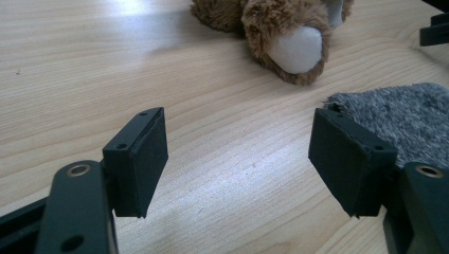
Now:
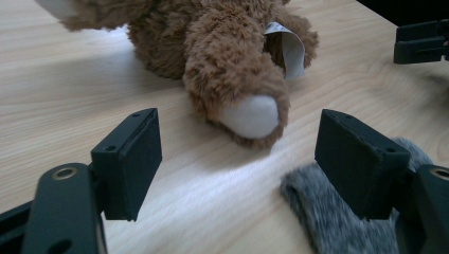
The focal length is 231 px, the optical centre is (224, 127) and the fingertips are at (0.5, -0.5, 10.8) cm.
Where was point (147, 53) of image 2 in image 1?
[207, 5]
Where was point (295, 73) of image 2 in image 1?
[334, 22]
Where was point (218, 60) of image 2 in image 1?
out of view
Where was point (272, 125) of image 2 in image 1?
[316, 58]
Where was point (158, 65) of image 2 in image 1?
[215, 16]
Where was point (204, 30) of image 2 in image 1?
out of view
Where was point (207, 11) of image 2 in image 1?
out of view
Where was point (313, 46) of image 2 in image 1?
[350, 2]
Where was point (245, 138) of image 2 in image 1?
[290, 73]
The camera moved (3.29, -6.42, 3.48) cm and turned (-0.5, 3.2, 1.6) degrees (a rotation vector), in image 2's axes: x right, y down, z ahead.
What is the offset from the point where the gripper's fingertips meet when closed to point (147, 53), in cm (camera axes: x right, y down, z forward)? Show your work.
In image 1: (207, 5)
Lens distortion: small
Without the rotation = (207, 5) rotated by (0.5, -3.2, -1.6) degrees = (190, 2)
Shift in y = 2 - 53 = -51 px
Pixels from centre = 2 - 127 = -125 px
Depth = (focal length * move down - pixels from centre * move ahead) / shift = (231 * (-6.42) - (-125) * 3.48) / (-51) = (-1483.02 - (-435)) / (-51) = -1048.02 / (-51) = 20.5 cm
Right of the camera = (x - centre x) * depth / focal length = (147 - 224) * 20.5 / 231 = -6.8 cm
Down from the camera = (y - centre y) * depth / focal length = (53 - 127) * 20.5 / 231 = -6.6 cm
From the fingertips = (right, down, depth) - fingertips = (-6.8, -6.6, 20.5) - (0.5, -0.5, 10.8) = (-7.3, -6.1, 9.7) cm
Would the fingertips close on that exact spot? no
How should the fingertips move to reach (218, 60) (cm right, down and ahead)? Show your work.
In image 1: out of view, so can't triangulate
Estimated depth ≈ 14.7 cm
Right of the camera = (x - centre x) * depth / focal length = (218 - 224) * 14.7 / 231 = -0.4 cm
Down from the camera = (y - centre y) * depth / focal length = (60 - 127) * 14.7 / 231 = -4.3 cm
From the fingertips = (right, down, depth) - fingertips = (-0.4, -4.3, 14.7) - (0.5, -0.5, 10.8) = (-0.9, -3.8, 3.9) cm
Would the fingertips close on that exact spot? no
